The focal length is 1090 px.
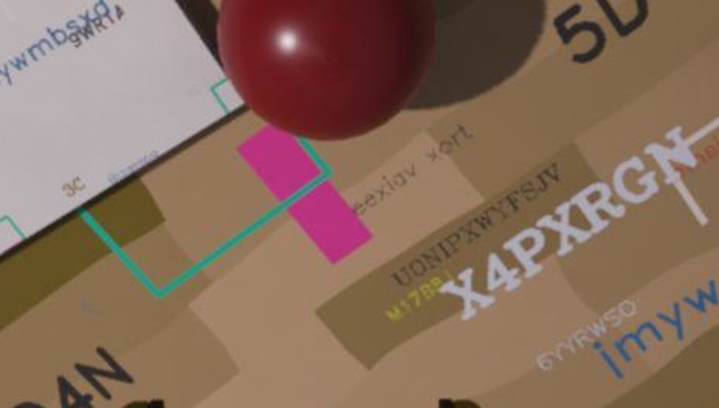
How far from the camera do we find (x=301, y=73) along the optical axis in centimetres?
30.4

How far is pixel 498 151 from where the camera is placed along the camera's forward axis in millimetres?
386

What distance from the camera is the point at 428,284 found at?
0.404 metres

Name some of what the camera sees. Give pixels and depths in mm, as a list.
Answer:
- ball (326,30): 300 mm

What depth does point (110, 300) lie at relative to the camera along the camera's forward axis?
1.307 feet

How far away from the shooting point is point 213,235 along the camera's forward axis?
1.284 ft
